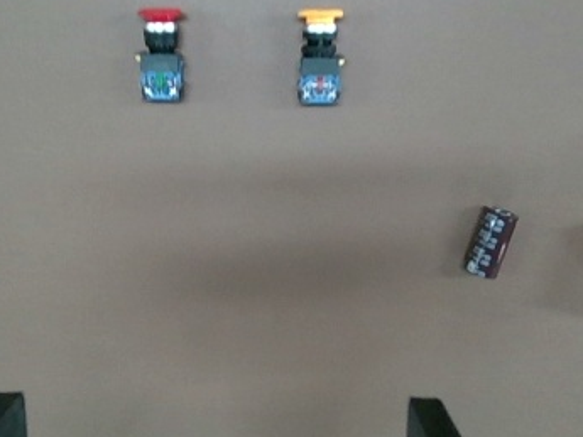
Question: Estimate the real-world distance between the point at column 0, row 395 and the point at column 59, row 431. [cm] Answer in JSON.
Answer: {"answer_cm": 57}

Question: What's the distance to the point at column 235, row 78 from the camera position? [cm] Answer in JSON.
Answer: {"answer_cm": 58}

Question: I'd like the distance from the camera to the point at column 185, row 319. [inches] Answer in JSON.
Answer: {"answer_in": 25}

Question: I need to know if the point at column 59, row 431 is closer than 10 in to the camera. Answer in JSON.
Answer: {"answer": false}

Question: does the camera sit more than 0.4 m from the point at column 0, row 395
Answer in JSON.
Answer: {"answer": false}

